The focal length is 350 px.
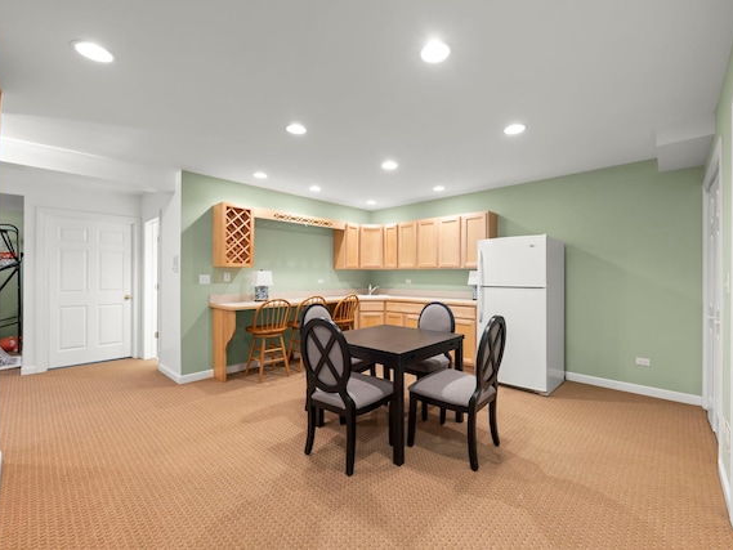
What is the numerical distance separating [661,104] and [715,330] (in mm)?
1868

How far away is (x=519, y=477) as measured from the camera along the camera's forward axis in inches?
84.8

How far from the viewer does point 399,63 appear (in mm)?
2048

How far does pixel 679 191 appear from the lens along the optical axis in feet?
11.0

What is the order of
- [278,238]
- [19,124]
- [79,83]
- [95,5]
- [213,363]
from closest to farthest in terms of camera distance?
1. [95,5]
2. [79,83]
3. [19,124]
4. [213,363]
5. [278,238]

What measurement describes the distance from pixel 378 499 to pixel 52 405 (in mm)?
3416

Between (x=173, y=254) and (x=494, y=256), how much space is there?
12.6 ft

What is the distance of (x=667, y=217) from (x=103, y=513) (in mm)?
5069

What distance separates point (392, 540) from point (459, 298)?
12.9ft

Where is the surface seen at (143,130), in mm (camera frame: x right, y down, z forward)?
(-1918, -1250, 3093)

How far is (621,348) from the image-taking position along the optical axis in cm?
369

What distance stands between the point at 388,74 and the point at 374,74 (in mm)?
88

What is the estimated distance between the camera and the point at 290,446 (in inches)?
103

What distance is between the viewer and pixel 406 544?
164 centimetres

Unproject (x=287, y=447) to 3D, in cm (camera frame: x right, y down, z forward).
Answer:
(-57, 127, 259)

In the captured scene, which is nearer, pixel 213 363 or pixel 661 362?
pixel 661 362

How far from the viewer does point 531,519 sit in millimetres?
1784

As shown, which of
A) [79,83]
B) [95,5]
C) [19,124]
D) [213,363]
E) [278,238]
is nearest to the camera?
[95,5]

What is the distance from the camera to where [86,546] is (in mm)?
1691

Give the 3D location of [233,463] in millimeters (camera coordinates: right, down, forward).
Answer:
(-895, 1279, 2405)

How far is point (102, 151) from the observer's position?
3610 mm

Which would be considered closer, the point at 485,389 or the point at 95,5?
the point at 95,5

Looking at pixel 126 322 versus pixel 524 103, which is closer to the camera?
pixel 524 103
